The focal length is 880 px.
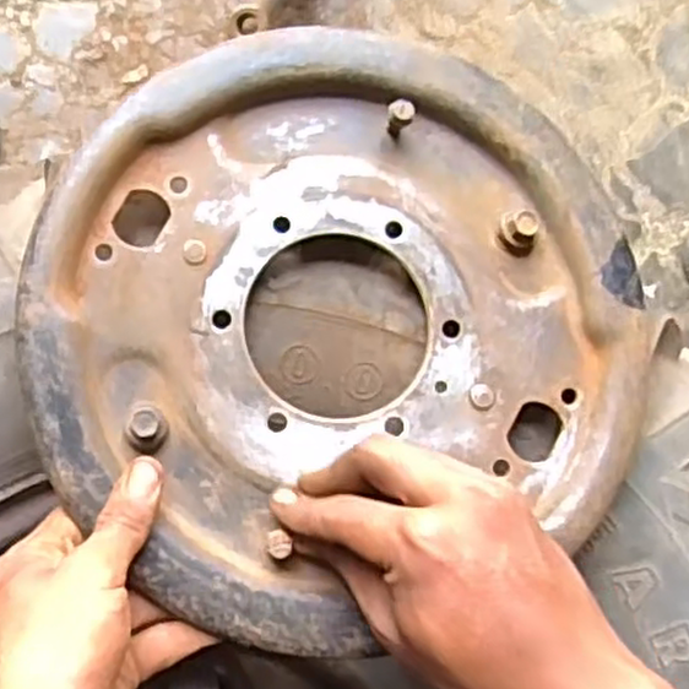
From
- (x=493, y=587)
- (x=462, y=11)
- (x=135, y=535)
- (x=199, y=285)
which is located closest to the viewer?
(x=493, y=587)

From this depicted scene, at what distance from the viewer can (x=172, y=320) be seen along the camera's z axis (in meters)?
0.42

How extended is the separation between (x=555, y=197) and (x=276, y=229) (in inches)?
5.52

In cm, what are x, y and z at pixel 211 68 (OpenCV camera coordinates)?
(-6.6, -13.7, 42.7)

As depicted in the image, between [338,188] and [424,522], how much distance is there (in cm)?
18.2

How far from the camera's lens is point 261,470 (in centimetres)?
41.6

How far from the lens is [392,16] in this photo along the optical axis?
0.68 meters

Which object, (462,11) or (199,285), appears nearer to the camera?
(199,285)

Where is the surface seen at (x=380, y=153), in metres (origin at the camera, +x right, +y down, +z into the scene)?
(0.018, -0.098, 0.454)

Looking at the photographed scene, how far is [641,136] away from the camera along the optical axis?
0.69 meters

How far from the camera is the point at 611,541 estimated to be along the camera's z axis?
47.3 cm

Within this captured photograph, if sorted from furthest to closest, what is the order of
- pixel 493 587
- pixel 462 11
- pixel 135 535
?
pixel 462 11 → pixel 135 535 → pixel 493 587

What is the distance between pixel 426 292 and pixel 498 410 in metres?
0.07

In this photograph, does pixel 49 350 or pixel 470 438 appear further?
pixel 470 438

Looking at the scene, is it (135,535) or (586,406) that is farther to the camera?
(586,406)

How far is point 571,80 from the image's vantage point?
68.0 centimetres

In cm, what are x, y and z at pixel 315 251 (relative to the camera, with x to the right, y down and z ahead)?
(-1.6, -4.8, 45.3)

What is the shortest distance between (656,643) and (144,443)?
0.28 meters

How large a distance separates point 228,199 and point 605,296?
191mm

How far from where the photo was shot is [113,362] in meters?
0.41

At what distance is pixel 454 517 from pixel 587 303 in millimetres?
162

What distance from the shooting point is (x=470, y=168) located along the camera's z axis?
0.46 m

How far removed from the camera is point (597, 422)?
0.44 meters
